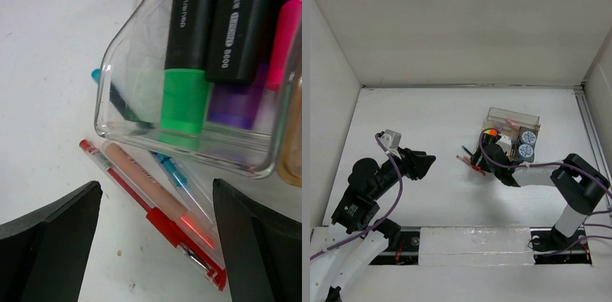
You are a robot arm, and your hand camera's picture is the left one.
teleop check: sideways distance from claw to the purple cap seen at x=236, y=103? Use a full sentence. The left-right offset of the purple cap seen at x=236, y=103 with respect to the end effector is 4.0 cm to the right.
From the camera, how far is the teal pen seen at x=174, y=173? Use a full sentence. The teal pen seen at x=174, y=173 sits 16.5 cm from the camera.
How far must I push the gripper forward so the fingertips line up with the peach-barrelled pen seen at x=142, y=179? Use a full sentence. For the fingertips to be even with the peach-barrelled pen seen at x=142, y=179, the arm must advance 1.8 cm.
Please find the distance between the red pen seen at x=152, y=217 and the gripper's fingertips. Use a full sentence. Right now, the red pen seen at x=152, y=217 is 3.3 cm from the gripper tips.
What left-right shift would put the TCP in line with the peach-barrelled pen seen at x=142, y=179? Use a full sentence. The off-center distance of the peach-barrelled pen seen at x=142, y=179 from the gripper centerline is 1.1 cm to the left.
